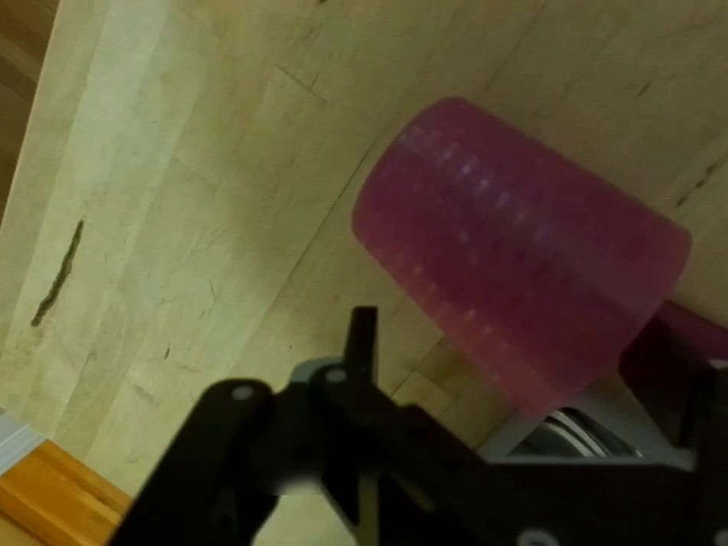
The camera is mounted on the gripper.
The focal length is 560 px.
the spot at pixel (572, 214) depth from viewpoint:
14.4 cm
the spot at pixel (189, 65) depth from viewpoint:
22.4 cm
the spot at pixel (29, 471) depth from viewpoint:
213.9 cm
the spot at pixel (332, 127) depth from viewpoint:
21.5 cm
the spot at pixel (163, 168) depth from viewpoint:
24.8 cm
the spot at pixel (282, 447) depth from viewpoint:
11.4 cm
